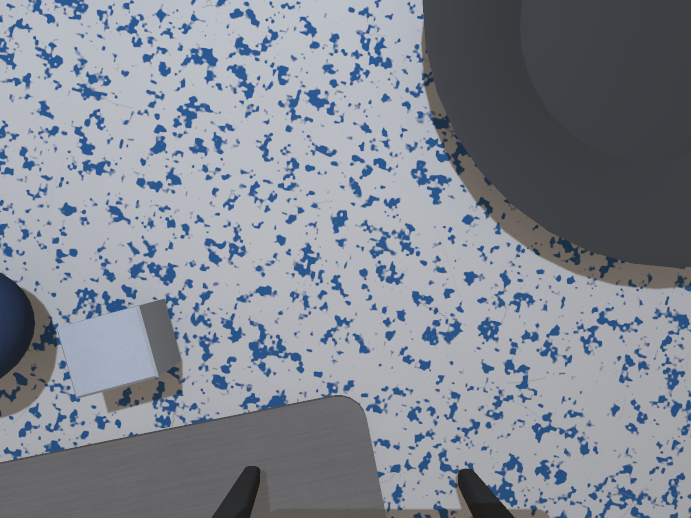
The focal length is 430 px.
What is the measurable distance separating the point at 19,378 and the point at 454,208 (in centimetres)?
16.2

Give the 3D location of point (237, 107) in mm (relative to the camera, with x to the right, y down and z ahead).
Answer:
(-37, -52, 149)

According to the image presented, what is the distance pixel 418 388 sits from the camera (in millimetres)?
153

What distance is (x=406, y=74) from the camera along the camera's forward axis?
150 mm

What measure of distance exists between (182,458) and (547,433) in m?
0.128

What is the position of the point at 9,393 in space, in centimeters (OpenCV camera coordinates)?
(-11.7, 4.7, 14.9)

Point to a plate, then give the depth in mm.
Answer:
(580, 110), 148 mm

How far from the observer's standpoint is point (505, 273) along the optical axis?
0.501 feet

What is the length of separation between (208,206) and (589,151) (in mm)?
131

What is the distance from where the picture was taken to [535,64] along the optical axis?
147 millimetres

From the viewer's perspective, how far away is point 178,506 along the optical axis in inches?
5.88

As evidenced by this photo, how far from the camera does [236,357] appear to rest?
0.495 feet

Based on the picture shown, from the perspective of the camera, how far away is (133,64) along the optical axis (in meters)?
0.148

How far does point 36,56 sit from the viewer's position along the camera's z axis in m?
0.147

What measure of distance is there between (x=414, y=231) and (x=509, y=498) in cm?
10.0

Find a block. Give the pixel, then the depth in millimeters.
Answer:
(119, 348), 129 millimeters
